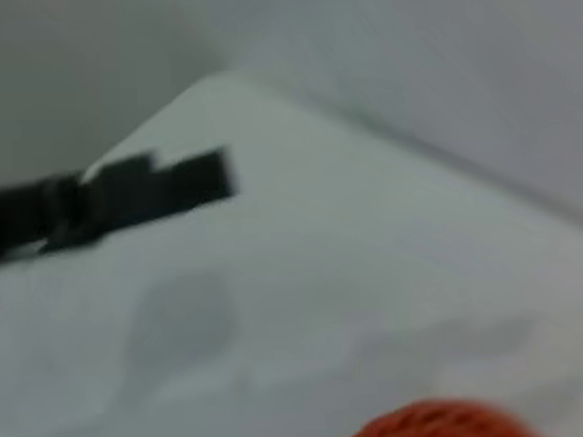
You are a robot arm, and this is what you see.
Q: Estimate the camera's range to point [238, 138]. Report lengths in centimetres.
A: 81.8 centimetres.
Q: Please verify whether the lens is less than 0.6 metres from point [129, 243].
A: No.
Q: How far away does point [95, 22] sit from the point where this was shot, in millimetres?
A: 986 millimetres.
